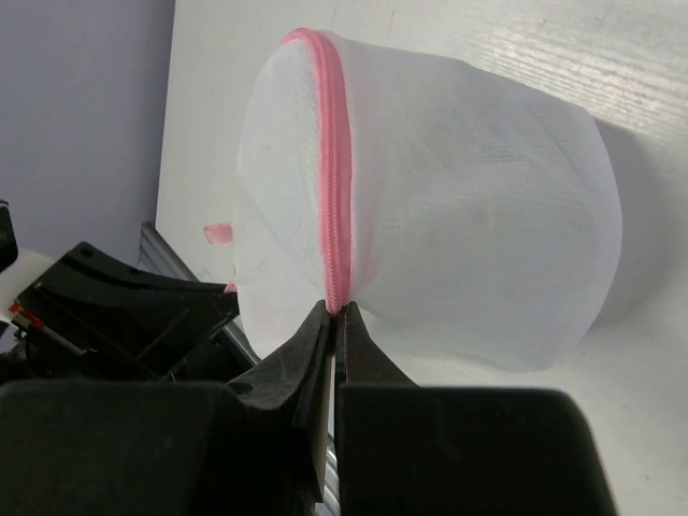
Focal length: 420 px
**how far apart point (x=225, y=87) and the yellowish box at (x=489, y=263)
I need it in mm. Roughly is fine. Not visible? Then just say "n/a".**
n/a

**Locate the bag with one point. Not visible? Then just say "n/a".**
(x=474, y=214)

